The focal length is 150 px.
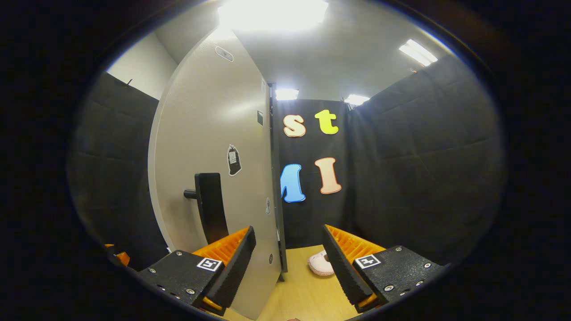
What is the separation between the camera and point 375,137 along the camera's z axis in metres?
0.842

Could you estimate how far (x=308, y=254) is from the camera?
648mm

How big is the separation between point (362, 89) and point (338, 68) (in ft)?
2.495

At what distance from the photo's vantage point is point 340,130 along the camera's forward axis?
106.3 centimetres

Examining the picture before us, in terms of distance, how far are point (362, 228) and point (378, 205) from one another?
217 millimetres

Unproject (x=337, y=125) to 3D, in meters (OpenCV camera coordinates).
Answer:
(0.420, -0.357, 1.076)

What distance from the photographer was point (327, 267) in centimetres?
40.7

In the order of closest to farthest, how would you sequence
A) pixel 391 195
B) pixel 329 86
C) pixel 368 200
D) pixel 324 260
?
1. pixel 324 260
2. pixel 391 195
3. pixel 368 200
4. pixel 329 86

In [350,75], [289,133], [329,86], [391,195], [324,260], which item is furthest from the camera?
[329,86]

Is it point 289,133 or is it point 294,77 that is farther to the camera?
point 294,77

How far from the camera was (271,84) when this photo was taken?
43.4cm

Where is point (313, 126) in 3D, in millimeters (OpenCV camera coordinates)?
(212, -331, 1058)

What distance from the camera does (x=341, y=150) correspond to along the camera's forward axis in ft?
3.321

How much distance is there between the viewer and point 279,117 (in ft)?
3.466

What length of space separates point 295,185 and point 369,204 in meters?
0.523

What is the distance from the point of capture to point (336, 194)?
0.927 metres

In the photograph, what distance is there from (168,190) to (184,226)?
0.050 metres

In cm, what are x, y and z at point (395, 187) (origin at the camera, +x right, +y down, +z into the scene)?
(64.2, 15.7, 65.0)

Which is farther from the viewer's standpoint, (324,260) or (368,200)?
(368,200)

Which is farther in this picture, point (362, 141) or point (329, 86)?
point (329, 86)

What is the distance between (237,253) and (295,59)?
7.915ft

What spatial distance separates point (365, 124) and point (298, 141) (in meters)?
0.541

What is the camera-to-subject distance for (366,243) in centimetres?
8.7
